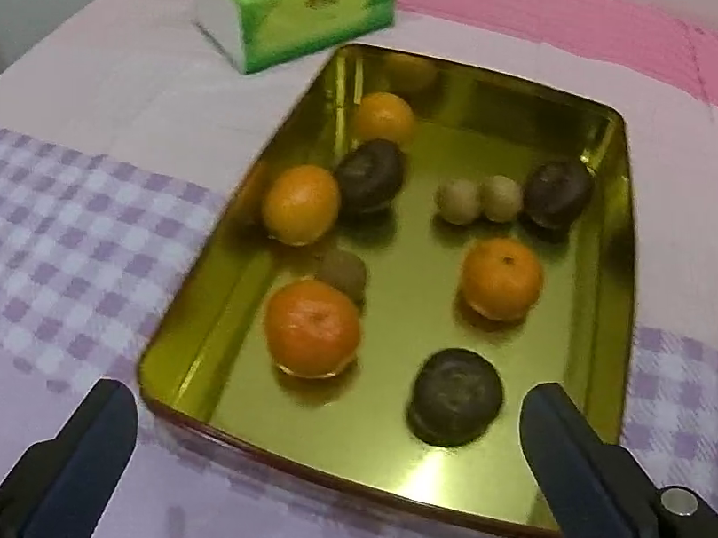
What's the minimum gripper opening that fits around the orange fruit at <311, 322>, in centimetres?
3.8cm
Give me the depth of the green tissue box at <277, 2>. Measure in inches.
13.5in
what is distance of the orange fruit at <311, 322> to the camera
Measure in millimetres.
214mm
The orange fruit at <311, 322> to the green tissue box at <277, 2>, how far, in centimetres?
23.3cm
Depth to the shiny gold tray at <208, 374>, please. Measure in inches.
9.2in
